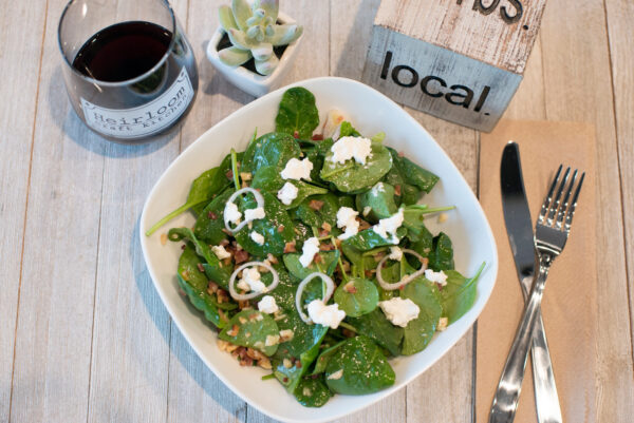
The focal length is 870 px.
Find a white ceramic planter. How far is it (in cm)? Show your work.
Position in the image: (249, 76)
Edges: (215, 66), (291, 64)
Size in pixels = sqrt((291 - 215)^2 + (66 - 64)^2) = 76 px
Actual size: about 5.4 cm
Depth = focal length * actual size / size in pixels = 870 * 5.4 / 76 = 61.8 cm
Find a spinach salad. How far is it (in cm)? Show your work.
Position in the image: (318, 255)
Edges: (232, 151), (401, 353)
Size in pixels = sqrt((401 - 232)^2 + (353 - 151)^2) = 263 px
Actual size: about 17.0 cm
Depth = focal length * actual size / size in pixels = 870 * 17.0 / 263 = 56.2 cm
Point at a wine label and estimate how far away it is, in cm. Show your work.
Position in the image: (142, 113)
Edges: (90, 127), (192, 97)
Size in pixels = sqrt((192 - 90)^2 + (127 - 97)^2) = 106 px
Actual size: about 7.2 cm
Depth = focal length * actual size / size in pixels = 870 * 7.2 / 106 = 59.1 cm
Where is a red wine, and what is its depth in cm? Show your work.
Position in the image: (123, 51)
Edges: (73, 66), (171, 35)
Size in pixels = sqrt((171 - 73)^2 + (66 - 35)^2) = 103 px
Actual size: about 7.0 cm
Depth = focal length * actual size / size in pixels = 870 * 7.0 / 103 = 59.1 cm
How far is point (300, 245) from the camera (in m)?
0.564
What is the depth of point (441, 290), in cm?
57.3
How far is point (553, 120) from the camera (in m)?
0.662
